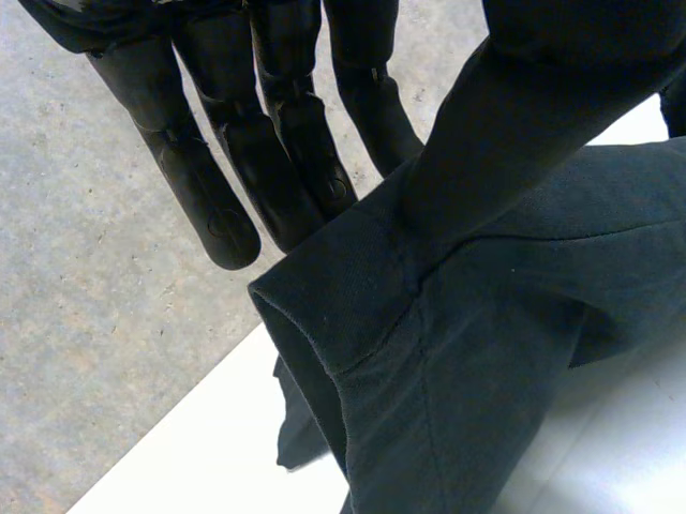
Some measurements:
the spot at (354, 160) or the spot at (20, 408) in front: The spot at (20, 408).
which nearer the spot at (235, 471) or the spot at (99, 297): The spot at (235, 471).
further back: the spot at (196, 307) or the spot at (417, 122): The spot at (417, 122).
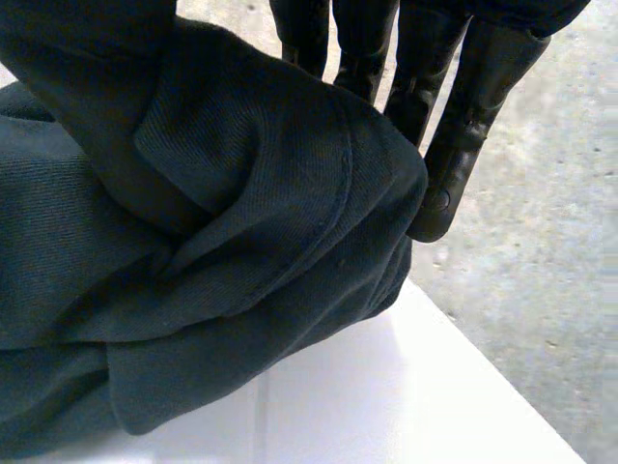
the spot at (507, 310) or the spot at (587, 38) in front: The spot at (587, 38).
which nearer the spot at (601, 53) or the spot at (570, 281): The spot at (601, 53).
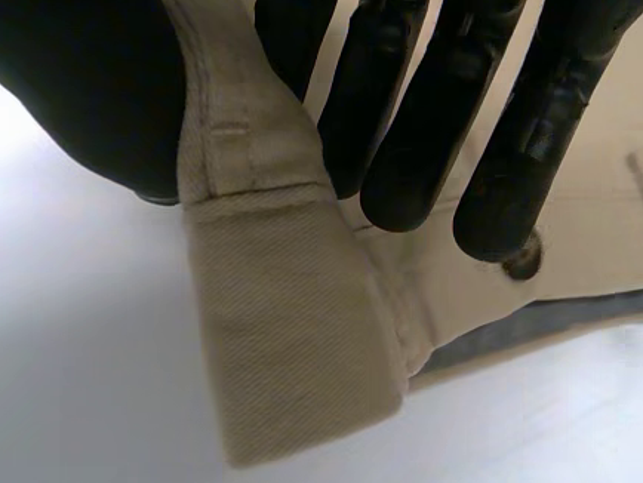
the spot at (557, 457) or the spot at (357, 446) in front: The spot at (357, 446).
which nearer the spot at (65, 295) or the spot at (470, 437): The spot at (65, 295).
